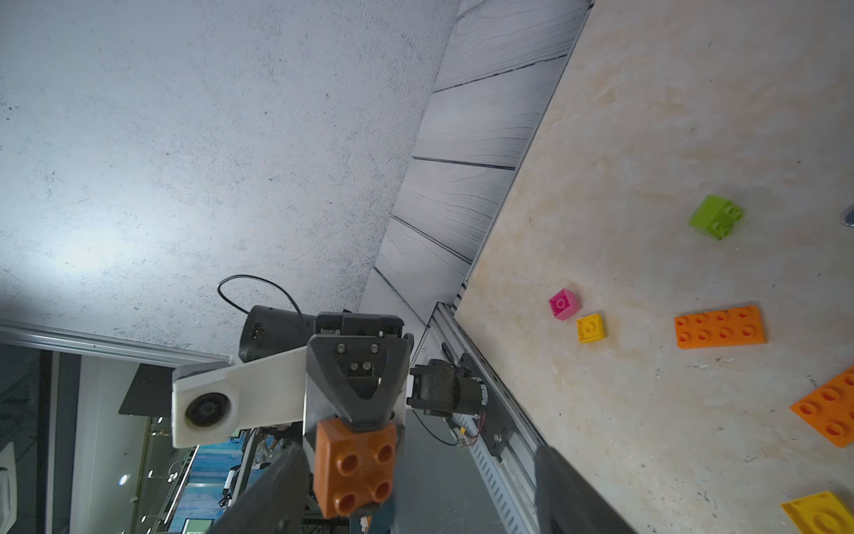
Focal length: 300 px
farther item, the yellow brick near (591, 329) vs the long orange brick near (719, 325):
yellow brick
the lime green brick near (715, 216) depth from viewpoint (centimeters):
29.7
estimated depth of the orange four-stud brick near (351, 480) (centimeters):
12.4
